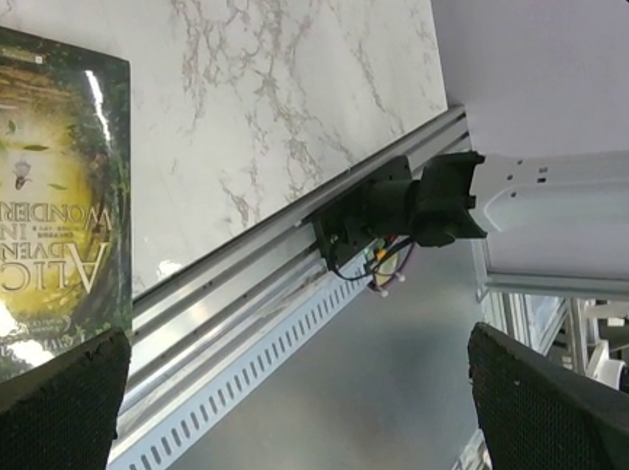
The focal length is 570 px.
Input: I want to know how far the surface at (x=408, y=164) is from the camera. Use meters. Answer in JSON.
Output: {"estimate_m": 0.73}
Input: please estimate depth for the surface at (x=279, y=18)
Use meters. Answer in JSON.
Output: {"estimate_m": 0.55}
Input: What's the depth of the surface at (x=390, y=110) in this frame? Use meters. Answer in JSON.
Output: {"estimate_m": 0.71}
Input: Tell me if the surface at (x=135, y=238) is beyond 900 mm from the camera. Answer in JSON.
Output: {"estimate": false}
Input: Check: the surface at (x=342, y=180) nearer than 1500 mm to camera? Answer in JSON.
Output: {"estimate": true}
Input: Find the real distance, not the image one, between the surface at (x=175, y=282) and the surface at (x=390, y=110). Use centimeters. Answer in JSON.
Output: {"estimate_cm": 38}
